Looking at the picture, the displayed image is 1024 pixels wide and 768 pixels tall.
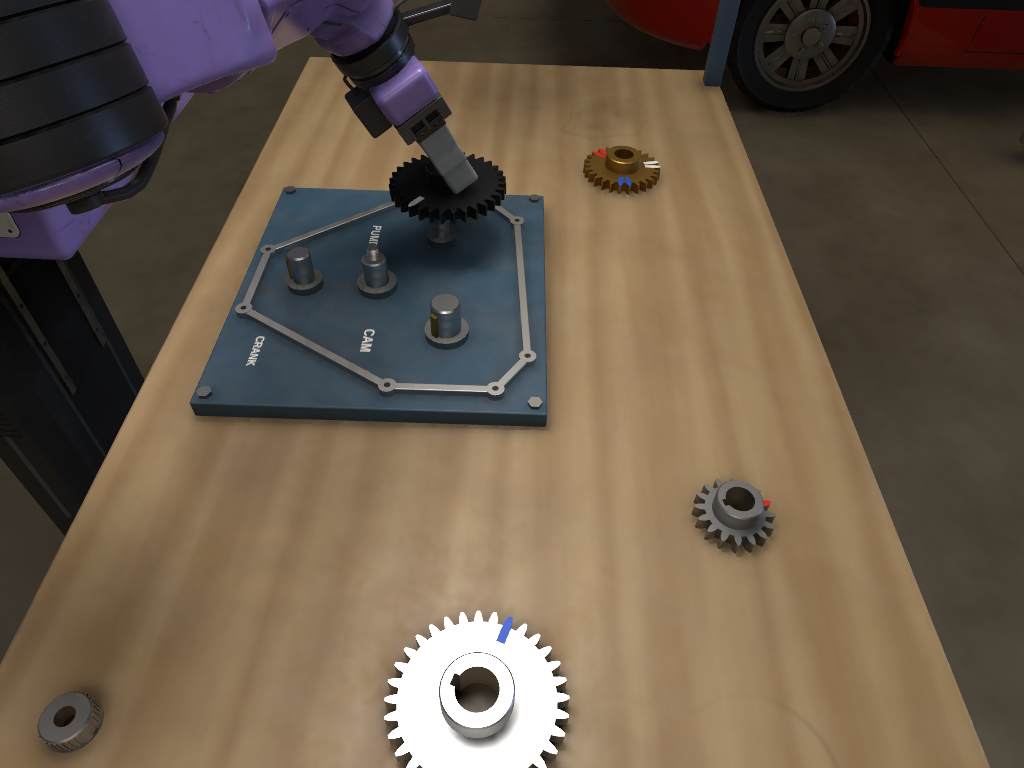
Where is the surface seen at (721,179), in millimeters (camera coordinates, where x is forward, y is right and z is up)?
(921, 270, 263)

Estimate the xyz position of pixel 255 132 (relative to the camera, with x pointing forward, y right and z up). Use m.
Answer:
(2.688, -0.964, 0.946)

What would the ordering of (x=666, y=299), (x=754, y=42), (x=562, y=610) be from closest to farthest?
1. (x=562, y=610)
2. (x=666, y=299)
3. (x=754, y=42)

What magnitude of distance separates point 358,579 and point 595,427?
9.43 inches

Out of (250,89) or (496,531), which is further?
(250,89)

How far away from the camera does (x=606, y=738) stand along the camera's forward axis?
45.7cm

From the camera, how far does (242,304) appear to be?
694 millimetres

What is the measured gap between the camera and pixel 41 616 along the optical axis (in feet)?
1.65

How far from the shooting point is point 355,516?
22.22 inches

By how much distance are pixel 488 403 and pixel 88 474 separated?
673 mm

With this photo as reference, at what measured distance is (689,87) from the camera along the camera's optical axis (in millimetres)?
1101

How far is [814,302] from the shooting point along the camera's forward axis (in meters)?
2.10

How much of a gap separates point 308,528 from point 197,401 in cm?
16.2

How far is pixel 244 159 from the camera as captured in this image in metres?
2.56

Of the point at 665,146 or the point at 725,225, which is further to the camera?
the point at 665,146

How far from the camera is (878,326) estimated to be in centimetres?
203.0

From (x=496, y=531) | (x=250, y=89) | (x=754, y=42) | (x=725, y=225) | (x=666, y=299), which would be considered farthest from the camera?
(x=250, y=89)

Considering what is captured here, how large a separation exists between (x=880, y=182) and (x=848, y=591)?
8.051 ft

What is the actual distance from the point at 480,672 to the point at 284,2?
0.41 meters

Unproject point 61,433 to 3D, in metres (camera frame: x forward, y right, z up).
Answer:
(0.918, -0.578, -0.064)

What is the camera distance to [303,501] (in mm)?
573

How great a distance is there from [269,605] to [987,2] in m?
3.16

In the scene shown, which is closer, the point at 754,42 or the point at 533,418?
the point at 533,418
